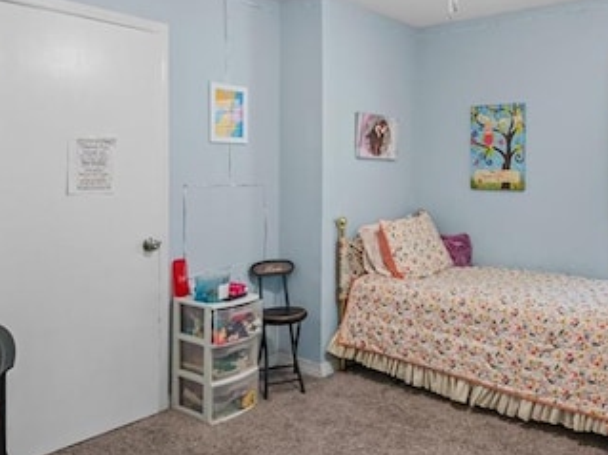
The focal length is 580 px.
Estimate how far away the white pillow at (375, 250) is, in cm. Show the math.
Edge pixels: (368, 224), (381, 275)
Physical size ≈ 35.7 cm
Size in pixels = sqrt((381 - 368)^2 + (275 - 224)^2) = 53 px
Distance = focal length * physical size / size in pixels = 580 * 35.7 / 53 = 390.7 cm
